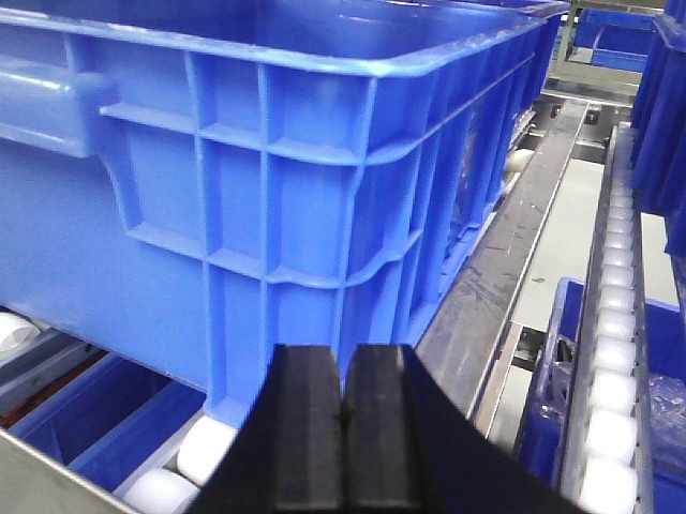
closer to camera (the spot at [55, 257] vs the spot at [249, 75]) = spot at [249, 75]
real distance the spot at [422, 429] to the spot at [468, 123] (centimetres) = 23.7
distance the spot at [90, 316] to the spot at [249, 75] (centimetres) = 17.4
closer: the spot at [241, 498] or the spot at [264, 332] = spot at [241, 498]
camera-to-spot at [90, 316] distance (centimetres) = 27.5
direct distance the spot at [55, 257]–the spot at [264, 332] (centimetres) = 13.0
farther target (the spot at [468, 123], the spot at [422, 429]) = spot at [468, 123]
